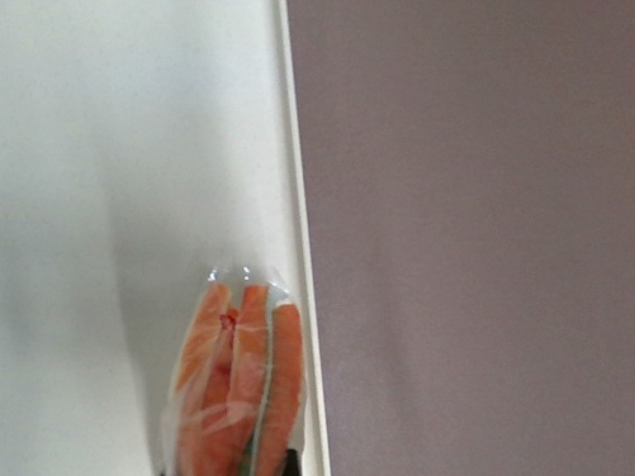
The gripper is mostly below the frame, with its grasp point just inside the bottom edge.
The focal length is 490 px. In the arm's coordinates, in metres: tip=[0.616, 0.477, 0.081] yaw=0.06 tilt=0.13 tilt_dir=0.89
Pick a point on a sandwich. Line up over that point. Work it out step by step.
Sandwich: at (235, 418)
Where the gripper would land: (237, 472)
Offset right in the image ≈ -0.001 m
Offset up in the image ≈ 0.020 m
Image right, in the arm's axes = (cos(yaw), sin(yaw)) = (cos(0.06), sin(0.06)) = (0.998, 0.060)
Image up, in the arm's axes = (-sin(yaw), cos(yaw)) = (-0.060, 0.998)
Move = offset right · image right + offset up · image up = -0.001 · (0.998, 0.060) + 0.020 · (-0.060, 0.998) = (-0.002, 0.020) m
New position = tip + move = (0.616, 0.477) + (-0.002, 0.020) = (0.614, 0.497) m
Length of the move = √((-0.002)² + 0.020²) = 0.02010 m
Already lined up (within 0.02 m)? 0.02010 ≥ 0.02, so no
